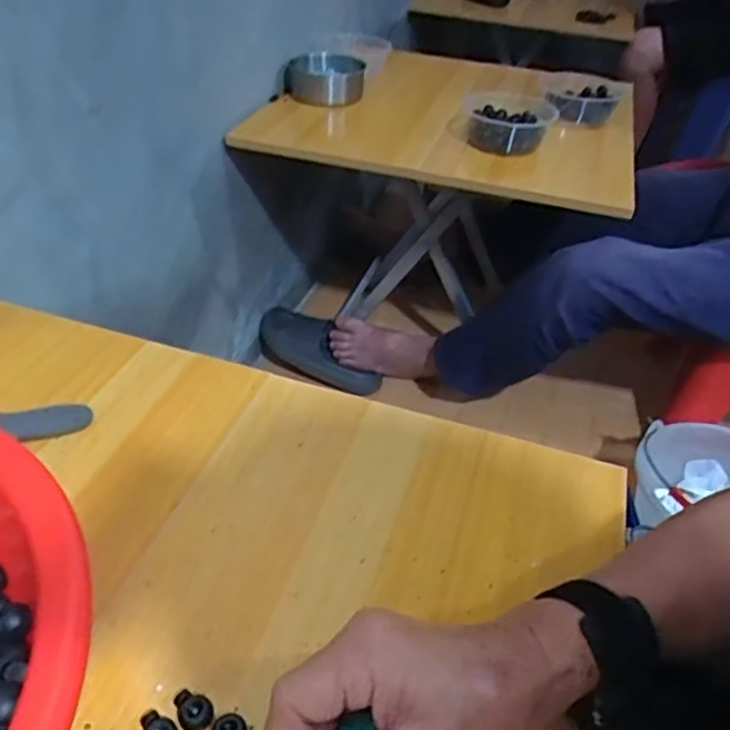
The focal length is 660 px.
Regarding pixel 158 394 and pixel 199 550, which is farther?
pixel 158 394

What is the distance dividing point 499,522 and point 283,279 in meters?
1.05

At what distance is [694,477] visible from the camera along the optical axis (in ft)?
3.70

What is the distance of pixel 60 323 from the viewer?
61.5 cm

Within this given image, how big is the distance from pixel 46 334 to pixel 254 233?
0.67 metres

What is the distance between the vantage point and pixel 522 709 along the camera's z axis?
28.7cm

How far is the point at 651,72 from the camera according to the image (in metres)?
1.69

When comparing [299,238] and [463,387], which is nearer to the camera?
[463,387]

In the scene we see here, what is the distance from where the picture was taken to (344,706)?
0.937 ft

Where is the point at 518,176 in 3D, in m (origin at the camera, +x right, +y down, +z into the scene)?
(0.263, -0.324, 1.129)

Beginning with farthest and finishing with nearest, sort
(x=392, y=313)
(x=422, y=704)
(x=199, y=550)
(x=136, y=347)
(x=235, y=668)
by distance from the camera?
(x=392, y=313) > (x=136, y=347) > (x=199, y=550) > (x=235, y=668) > (x=422, y=704)

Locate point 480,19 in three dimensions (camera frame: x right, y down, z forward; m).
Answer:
(0.334, -1.002, 1.908)

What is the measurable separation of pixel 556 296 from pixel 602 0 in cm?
124.3

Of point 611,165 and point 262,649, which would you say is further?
point 611,165

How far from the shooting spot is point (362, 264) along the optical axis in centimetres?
170.2

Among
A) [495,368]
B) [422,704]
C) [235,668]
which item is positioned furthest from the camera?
[495,368]

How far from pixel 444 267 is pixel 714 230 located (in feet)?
1.53

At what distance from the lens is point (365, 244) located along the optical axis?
1673 millimetres

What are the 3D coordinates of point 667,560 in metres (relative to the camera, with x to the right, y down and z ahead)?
(0.158, 0.102, 0.345)

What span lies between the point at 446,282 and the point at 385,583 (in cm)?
96.8

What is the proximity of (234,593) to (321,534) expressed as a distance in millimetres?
70

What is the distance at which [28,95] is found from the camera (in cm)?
61.7

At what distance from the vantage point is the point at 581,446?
50.69 inches
